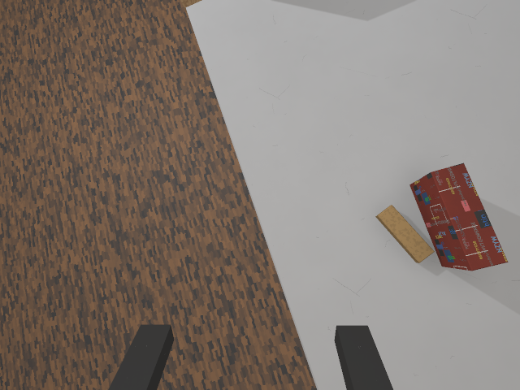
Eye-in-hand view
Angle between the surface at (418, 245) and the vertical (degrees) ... 90
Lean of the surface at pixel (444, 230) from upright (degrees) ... 0
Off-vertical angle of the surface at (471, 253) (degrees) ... 89
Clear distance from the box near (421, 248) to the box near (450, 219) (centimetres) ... 0.5
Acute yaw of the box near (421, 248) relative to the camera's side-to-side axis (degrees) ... 53
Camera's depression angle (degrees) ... 76
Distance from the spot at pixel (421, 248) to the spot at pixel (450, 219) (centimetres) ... 5.7
